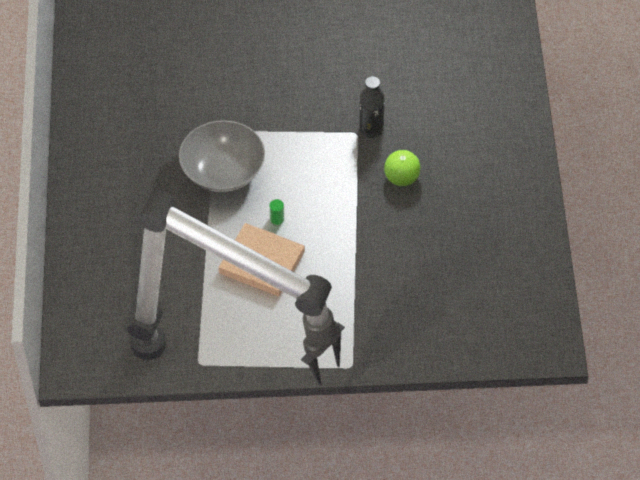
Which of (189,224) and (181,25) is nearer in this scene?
(189,224)

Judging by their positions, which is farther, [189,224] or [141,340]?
[141,340]

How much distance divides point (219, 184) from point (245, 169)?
0.222 feet

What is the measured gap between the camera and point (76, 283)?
417.6cm

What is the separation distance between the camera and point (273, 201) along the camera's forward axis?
13.885ft

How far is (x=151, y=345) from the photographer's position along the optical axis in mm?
4046

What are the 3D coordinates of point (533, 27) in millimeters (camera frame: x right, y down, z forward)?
(487, -485, 4572)

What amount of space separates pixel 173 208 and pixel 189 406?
59.07 inches

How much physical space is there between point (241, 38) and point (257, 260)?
3.328 ft

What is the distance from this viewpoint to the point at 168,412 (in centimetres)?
507.3

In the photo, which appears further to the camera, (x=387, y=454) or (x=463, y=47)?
(x=387, y=454)

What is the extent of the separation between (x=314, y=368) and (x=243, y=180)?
24.15 inches

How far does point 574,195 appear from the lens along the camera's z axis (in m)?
5.456

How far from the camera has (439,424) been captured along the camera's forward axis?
5048mm

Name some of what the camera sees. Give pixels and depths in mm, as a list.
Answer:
- bottle [372, 109]: 4311 mm
- bowl [222, 155]: 4360 mm

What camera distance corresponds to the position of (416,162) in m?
4.277

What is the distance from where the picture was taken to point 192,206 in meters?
4.288

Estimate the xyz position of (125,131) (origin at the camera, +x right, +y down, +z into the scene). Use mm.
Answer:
(-428, -239, 4407)
